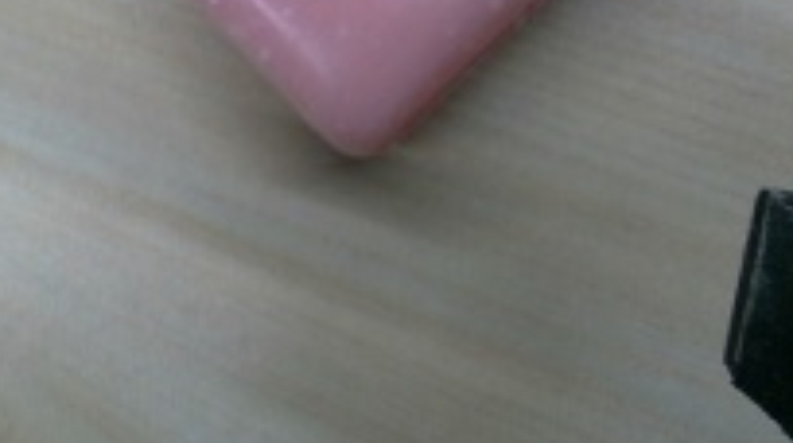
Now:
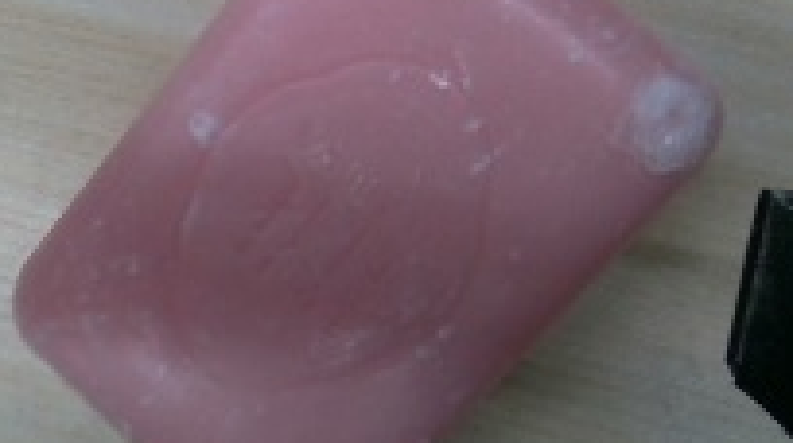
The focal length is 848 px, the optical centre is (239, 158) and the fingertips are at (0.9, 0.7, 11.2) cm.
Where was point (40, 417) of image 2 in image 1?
[101, 74]
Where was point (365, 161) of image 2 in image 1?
out of view
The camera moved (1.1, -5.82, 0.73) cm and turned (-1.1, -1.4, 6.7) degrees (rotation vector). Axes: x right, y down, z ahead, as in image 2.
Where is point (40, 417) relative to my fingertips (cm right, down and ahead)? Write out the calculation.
Match in image 1: (101, 74)
Lens distortion: small
Corrected for the turn = (101, 74) rotated by (1.1, 1.4, -6.7) degrees = (112, 73)
Disparity in y = 73 - 417 = -344 px
Pixels from centre = 73 - 158 = -85 px
Depth = (focal length * move down - pixels from centre * move ahead) / disparity = (848 * (-5.82) - (-85) * 0.73) / (-344) = (-4935.36 - (-62.05)) / (-344) = -4873.31 / (-344) = 14.2 cm
Right of the camera = (x - centre x) * depth / focal length = (40 - 239) * 14.2 / 848 = -3.3 cm
Down from the camera = (y - centre y) * depth / focal length = (417 - 158) * 14.2 / 848 = 4.3 cm
From the fingertips = (right, down, depth) - fingertips = (-3.3, 4.3, 14.2) - (0.9, 0.7, 11.2) = (-4.2, 3.6, 3.0) cm
Between the fingers? no
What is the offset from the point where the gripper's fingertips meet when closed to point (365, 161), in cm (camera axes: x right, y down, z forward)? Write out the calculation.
Match in image 1: out of view, so can't triangulate
Depth ≈ 9.6 cm
Right of the camera = (x - centre x) * depth / focal length = (365 - 239) * 9.6 / 848 = 1.4 cm
Down from the camera = (y - centre y) * depth / focal length = (161 - 158) * 9.6 / 848 = 0.0 cm
From the fingertips = (right, down, depth) - fingertips = (1.4, 0.0, 9.6) - (0.9, 0.7, 11.2) = (0.5, -0.7, -1.6) cm
Between the fingers? maybe
